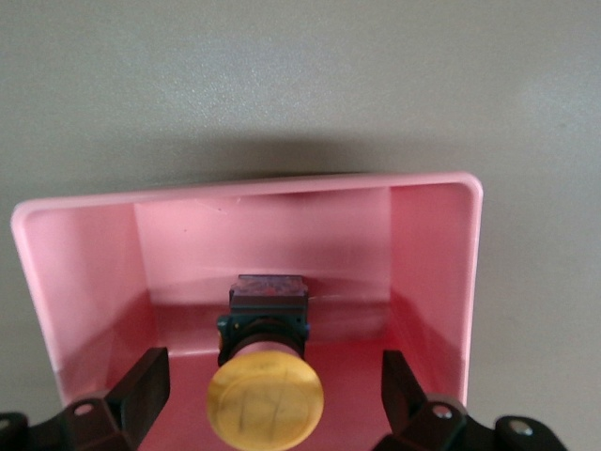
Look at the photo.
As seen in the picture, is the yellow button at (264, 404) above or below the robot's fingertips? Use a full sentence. In the picture, the yellow button at (264, 404) is below the robot's fingertips.
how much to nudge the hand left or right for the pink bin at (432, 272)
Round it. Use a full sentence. The lateral offset of the pink bin at (432, 272) from the gripper fingertips is 7 centimetres to the right.
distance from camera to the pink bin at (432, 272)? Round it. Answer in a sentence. The distance between the camera and the pink bin at (432, 272) comes out to 15 centimetres.
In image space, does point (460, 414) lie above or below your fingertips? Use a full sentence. Point (460, 414) appears below the fingertips in the image.
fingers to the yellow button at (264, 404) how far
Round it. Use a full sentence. The yellow button at (264, 404) lies roughly 5 centimetres from the fingertips.
